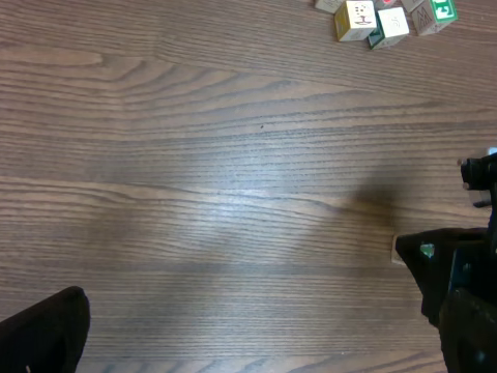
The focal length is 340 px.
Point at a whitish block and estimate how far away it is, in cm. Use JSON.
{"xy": [355, 21], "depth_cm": 34.2}
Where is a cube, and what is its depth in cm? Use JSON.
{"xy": [434, 16], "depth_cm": 36.3}
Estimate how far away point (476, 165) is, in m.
0.24
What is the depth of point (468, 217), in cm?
39.0
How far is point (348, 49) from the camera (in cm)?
37.2
